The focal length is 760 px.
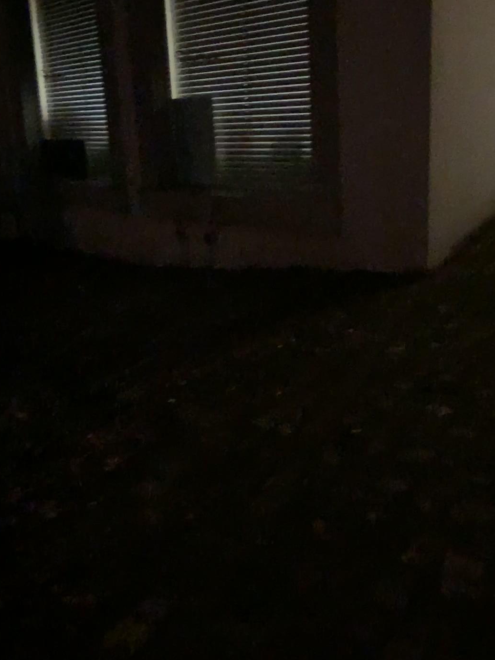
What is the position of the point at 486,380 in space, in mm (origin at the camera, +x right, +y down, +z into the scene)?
(828, 175, 2650)

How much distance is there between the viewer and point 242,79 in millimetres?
4672

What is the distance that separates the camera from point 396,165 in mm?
3716

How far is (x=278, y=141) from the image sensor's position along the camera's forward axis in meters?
4.51

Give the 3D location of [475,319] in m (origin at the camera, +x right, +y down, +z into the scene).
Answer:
(0.94, -0.04, 3.15)

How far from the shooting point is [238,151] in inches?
191

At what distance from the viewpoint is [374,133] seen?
12.4 feet

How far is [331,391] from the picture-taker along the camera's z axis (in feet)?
9.01

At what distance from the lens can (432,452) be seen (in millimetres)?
2261

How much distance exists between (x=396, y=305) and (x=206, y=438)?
130cm

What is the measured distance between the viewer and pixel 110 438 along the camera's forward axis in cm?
264

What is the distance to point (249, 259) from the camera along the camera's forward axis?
4.51 m

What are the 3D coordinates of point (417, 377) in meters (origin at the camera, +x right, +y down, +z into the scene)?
(0.61, 0.17, 2.75)

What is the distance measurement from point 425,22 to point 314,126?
2.77ft
